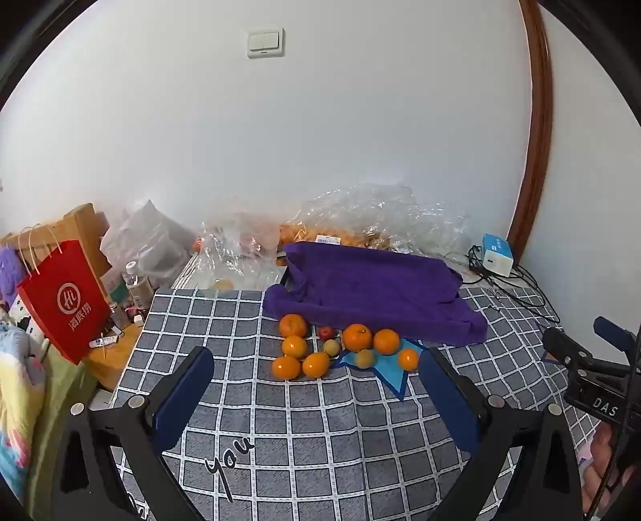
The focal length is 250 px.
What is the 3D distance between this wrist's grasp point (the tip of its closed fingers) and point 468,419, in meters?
0.09

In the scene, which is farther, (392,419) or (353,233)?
(353,233)

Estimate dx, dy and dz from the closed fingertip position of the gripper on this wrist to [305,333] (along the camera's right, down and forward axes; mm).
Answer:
(-16, 48, 231)

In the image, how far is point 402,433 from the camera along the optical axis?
23.9 cm

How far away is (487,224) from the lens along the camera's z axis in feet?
2.08

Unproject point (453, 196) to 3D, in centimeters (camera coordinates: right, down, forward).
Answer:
(39.0, -23.2, 59.7)

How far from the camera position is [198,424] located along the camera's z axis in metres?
0.23

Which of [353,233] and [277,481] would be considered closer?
[277,481]

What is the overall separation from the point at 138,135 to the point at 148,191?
0.596 feet

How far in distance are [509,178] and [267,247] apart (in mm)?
745

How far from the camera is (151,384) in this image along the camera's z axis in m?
0.26

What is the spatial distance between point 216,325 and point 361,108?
56.7 centimetres

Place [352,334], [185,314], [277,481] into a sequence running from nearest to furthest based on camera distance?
[277,481] < [352,334] < [185,314]

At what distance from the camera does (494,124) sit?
18.18 inches

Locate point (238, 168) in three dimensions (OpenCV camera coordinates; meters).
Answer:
(-0.200, -0.281, 0.570)

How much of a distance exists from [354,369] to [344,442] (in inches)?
4.29

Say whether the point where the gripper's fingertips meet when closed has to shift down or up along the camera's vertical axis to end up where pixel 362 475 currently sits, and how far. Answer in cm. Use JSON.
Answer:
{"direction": "down", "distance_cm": 17.5}

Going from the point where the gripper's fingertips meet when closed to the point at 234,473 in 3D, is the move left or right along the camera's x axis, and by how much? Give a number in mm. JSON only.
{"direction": "left", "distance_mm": 88}

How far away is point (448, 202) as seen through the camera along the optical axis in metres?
0.61

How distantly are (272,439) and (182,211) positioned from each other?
645 mm

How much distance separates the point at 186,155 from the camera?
1.773 ft

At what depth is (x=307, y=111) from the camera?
0.49m

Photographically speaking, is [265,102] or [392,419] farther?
[265,102]

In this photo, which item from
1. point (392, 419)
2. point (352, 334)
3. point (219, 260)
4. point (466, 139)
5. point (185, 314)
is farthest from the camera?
point (466, 139)

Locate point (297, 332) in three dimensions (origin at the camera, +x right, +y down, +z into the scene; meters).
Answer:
(-0.027, 0.079, 0.349)

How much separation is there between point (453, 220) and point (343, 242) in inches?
11.50

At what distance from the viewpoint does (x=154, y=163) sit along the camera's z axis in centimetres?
54.2
